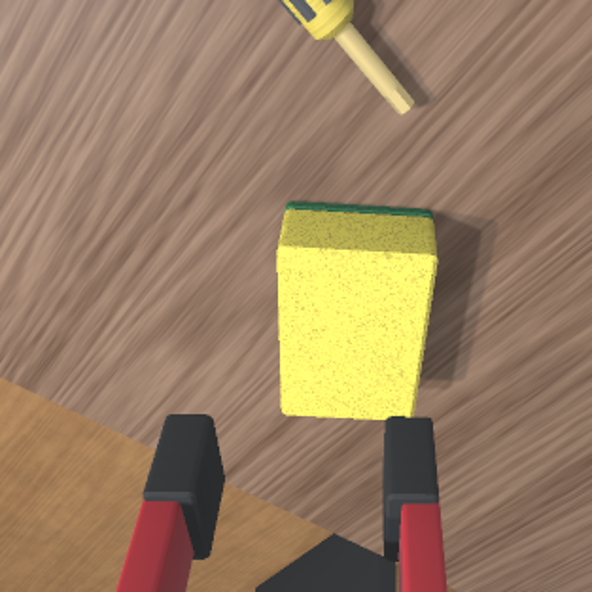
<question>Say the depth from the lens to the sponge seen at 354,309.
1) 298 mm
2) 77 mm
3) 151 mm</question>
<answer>1</answer>
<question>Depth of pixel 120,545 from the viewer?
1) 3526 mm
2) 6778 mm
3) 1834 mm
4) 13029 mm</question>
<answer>3</answer>
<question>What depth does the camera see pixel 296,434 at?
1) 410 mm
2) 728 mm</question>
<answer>1</answer>
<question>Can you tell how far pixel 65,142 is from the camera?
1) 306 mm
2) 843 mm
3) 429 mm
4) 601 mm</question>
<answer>1</answer>
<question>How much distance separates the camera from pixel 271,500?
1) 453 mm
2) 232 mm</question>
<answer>1</answer>
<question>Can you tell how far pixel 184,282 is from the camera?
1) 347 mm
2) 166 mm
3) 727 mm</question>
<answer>1</answer>
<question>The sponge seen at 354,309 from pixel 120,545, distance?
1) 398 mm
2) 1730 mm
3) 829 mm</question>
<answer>2</answer>
